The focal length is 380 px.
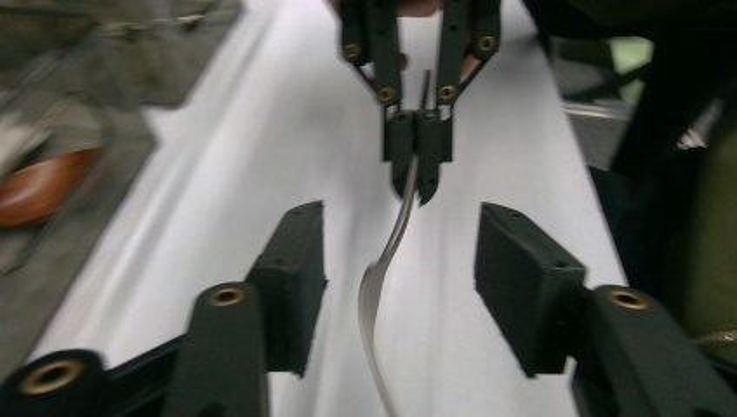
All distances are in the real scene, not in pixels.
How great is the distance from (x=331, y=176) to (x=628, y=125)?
0.37 metres

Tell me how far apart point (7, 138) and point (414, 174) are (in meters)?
0.16

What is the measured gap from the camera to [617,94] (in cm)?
129.5

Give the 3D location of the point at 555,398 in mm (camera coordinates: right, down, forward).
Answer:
(78, 80, 157)

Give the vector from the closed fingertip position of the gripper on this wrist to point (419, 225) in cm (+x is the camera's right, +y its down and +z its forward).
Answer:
(1.8, 0.1, 9.3)

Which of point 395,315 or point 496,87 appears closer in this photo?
point 395,315

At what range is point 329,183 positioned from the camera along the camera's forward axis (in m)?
0.22

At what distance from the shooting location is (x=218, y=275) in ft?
0.60

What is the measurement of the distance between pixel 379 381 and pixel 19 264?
15.2 cm

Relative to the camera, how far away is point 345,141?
0.24 m

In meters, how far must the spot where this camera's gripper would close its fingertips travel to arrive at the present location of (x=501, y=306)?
0.04

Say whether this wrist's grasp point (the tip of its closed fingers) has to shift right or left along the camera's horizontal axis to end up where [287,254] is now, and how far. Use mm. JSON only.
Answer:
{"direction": "left", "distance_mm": 27}

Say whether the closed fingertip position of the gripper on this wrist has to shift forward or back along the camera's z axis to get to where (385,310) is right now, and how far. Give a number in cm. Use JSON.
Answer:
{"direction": "forward", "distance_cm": 6.4}

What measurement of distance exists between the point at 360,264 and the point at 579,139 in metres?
1.22

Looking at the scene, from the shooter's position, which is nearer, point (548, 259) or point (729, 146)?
point (548, 259)

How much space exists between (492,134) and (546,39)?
0.15 meters

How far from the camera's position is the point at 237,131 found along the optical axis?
0.24m

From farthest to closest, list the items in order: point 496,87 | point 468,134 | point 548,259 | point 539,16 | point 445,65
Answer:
point 539,16, point 496,87, point 468,134, point 445,65, point 548,259

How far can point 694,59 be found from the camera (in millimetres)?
339

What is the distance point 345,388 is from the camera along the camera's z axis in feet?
0.52

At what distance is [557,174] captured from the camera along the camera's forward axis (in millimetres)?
233

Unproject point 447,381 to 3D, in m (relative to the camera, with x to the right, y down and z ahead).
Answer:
(0.034, 0.074, 0.160)

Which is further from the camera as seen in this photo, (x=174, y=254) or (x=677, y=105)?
(x=677, y=105)

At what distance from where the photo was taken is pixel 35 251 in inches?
6.11

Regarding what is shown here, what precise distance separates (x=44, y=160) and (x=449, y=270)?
0.21 m

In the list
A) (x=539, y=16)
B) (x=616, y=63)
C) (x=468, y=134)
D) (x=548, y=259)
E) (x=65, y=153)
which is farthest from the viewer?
(x=616, y=63)

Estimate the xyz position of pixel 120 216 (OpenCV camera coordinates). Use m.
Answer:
(-0.134, 0.004, 0.202)
